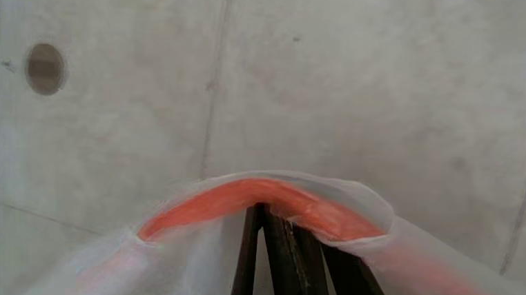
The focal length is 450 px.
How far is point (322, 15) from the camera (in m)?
0.42
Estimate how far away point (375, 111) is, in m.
0.41
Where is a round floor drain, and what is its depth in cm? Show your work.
Location: (45, 65)
Endpoints: (44, 43), (44, 94)
Size in the image = 94 − 43 = 51 px
Real size ≈ 6.0 cm
Depth = focal length × real size / size in the image = 450 × 6.0 / 51 = 52.9 cm
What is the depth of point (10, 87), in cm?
55.8
